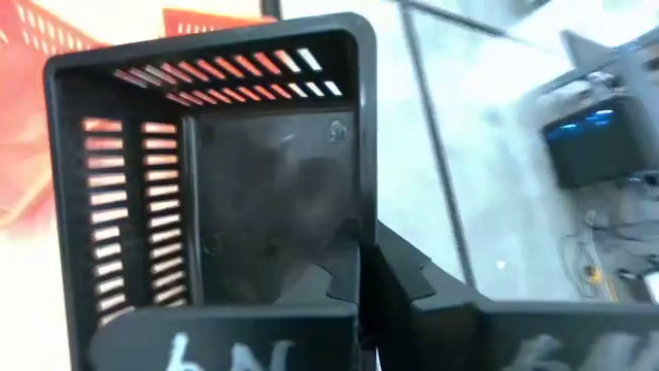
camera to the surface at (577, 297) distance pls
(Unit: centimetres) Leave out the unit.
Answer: 174
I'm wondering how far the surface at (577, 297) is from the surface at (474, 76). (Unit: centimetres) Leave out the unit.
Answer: 131
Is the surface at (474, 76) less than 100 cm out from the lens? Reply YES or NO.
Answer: NO.
